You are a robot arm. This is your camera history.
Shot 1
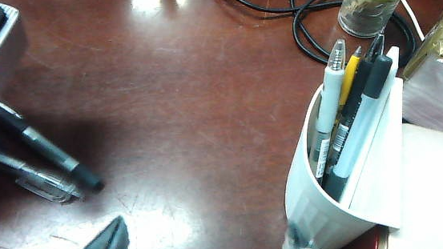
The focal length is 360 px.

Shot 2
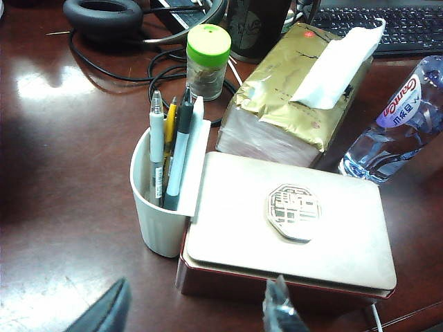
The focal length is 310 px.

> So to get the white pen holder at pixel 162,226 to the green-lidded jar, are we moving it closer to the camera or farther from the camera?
farther
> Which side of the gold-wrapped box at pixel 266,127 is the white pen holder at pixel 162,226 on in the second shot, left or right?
left
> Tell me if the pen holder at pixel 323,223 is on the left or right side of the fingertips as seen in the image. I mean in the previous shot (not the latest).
right
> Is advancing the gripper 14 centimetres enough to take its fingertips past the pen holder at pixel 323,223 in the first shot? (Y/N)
Y.
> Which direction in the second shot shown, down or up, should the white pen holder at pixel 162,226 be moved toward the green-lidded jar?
up
